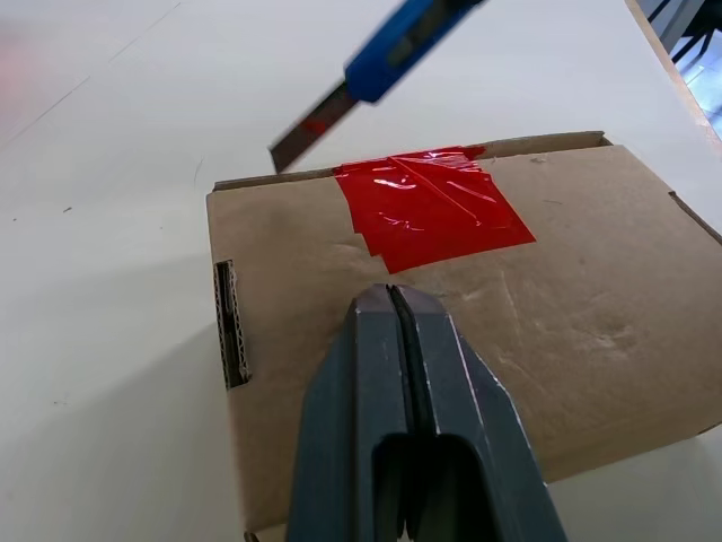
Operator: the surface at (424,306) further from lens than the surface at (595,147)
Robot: nope
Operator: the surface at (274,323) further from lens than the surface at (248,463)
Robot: yep
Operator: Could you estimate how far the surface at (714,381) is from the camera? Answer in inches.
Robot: 3.8
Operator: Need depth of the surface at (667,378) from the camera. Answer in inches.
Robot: 3.8
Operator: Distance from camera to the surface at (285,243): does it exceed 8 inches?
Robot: nope
